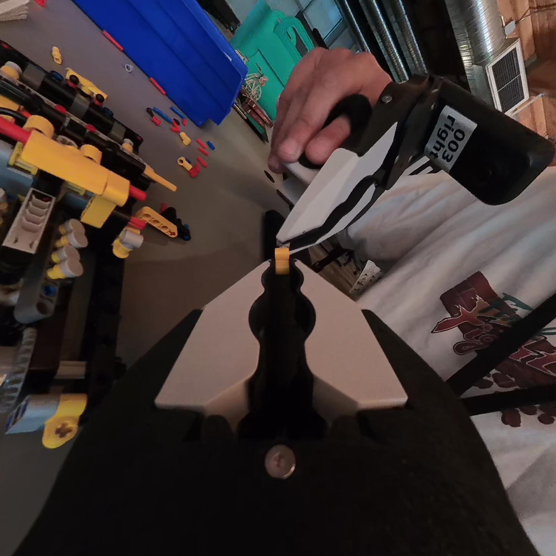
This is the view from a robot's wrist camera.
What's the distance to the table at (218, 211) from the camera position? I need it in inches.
Depth: 12.4 in.

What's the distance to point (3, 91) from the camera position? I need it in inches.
Depth: 5.1 in.

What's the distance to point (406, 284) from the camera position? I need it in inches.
Depth: 13.3 in.

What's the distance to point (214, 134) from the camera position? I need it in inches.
Depth: 18.2 in.

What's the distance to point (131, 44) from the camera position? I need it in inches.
Depth: 14.0 in.

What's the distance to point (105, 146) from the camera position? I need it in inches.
Depth: 6.3 in.

